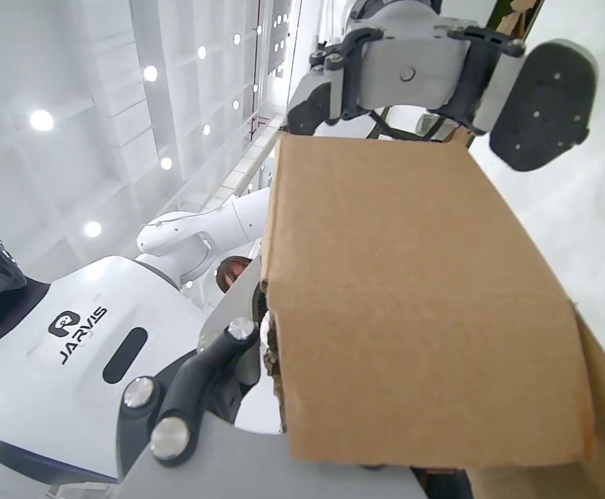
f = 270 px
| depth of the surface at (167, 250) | 19.0 inches |
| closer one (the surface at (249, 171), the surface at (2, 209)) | the surface at (2, 209) |
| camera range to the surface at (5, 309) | 12.7 inches |
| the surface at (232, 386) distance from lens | 3.0 inches |
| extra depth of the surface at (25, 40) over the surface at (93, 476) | 96.3 inches |
